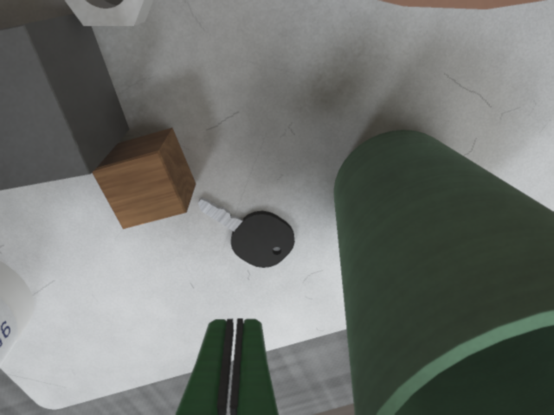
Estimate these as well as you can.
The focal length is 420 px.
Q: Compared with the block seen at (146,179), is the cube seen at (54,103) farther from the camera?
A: No
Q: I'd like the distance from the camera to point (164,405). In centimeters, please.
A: Depth: 23.2 cm.
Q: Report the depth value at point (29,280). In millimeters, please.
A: Depth: 186 mm.
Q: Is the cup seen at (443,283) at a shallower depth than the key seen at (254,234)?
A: Yes
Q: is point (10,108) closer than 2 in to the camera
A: No
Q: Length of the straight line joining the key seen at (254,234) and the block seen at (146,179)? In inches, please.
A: I'd say 2.1 in.
